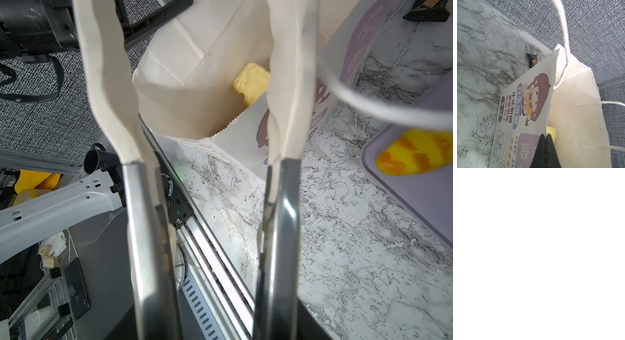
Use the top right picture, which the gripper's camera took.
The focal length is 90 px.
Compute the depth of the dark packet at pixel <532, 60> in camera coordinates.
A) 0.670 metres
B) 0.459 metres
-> B
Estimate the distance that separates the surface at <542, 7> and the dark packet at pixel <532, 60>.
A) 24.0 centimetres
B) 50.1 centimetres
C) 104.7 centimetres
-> A
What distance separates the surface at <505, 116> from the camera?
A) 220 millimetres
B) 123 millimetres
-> A
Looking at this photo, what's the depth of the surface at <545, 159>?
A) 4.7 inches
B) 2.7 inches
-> B
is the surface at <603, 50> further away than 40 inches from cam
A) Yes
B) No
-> B
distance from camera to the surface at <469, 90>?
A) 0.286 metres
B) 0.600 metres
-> A
